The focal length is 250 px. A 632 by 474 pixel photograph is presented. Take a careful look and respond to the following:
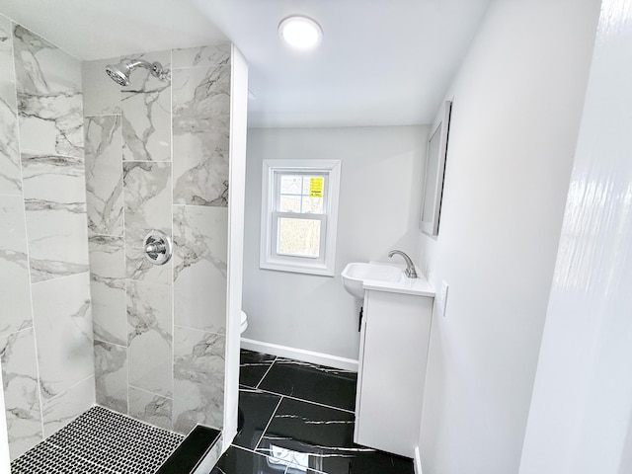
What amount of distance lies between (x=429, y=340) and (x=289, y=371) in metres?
1.44

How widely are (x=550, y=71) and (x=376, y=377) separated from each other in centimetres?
157

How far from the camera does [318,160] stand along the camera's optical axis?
2297 millimetres

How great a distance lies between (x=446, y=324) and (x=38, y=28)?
2.40 metres

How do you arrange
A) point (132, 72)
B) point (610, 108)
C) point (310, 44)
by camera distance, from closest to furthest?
point (610, 108), point (310, 44), point (132, 72)

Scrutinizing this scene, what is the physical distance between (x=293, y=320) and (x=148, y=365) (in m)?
1.27

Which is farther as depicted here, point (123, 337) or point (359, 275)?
point (359, 275)

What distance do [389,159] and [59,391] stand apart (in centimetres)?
277

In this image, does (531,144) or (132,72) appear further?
(132,72)

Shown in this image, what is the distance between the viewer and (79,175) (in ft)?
4.80

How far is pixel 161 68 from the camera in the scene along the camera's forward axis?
1.30m

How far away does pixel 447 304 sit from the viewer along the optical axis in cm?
111

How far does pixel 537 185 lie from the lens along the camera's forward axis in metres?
0.53

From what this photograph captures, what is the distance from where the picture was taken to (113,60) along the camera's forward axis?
1.41 m

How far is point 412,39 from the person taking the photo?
1.10 metres

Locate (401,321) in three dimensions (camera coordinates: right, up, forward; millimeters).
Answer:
(497, -491, 1436)

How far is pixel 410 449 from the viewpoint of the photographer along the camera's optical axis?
1.52 m

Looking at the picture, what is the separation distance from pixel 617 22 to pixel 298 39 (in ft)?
3.74

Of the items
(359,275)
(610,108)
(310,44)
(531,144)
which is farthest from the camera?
(359,275)

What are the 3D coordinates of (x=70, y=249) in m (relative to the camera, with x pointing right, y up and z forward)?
(-1.45, -0.07, 1.46)

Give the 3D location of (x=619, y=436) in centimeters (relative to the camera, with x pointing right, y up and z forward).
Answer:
(25, -17, 21)

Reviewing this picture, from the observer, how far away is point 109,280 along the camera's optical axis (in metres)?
1.54

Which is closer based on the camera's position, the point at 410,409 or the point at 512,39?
the point at 512,39
